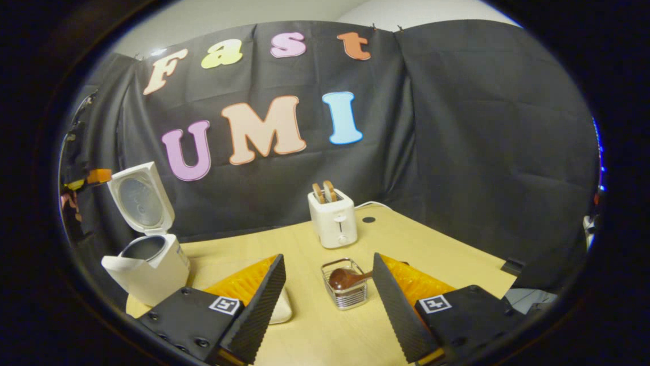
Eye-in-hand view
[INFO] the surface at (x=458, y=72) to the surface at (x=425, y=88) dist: 0.268 m.
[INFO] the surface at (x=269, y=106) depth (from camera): 0.746 m.
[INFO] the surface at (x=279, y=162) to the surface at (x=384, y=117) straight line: 0.609 m.
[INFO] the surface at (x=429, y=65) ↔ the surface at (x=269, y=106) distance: 1.017 m.
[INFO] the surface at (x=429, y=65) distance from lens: 0.763 m.
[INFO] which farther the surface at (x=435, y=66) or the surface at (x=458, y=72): The surface at (x=435, y=66).
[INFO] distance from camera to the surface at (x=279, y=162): 0.809 m.
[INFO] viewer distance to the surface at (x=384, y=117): 0.889 m.
